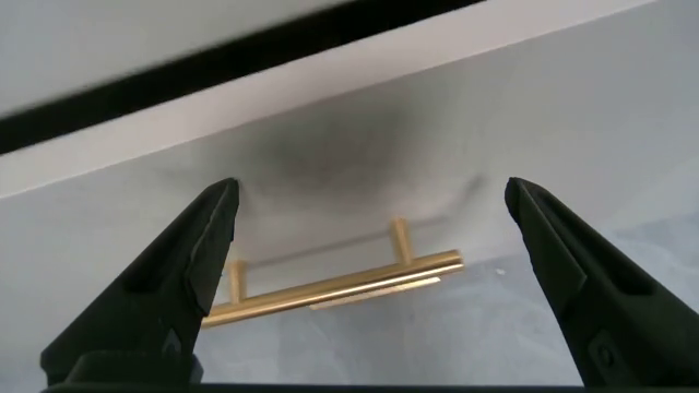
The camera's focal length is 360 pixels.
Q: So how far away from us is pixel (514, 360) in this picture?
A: 52.3 centimetres
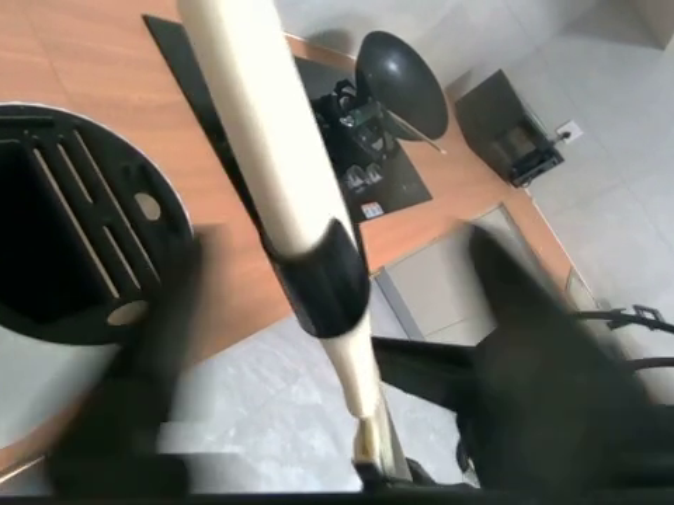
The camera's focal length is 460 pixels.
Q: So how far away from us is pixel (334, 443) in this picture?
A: 169.1 centimetres
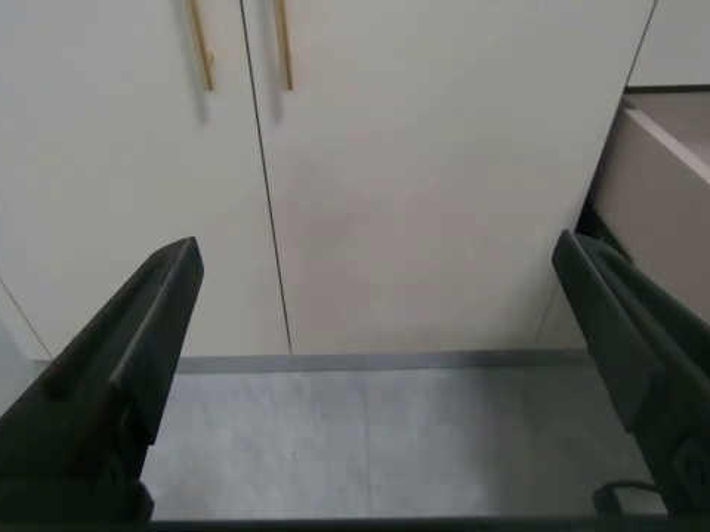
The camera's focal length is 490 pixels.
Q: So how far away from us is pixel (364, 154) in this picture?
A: 56.7 centimetres
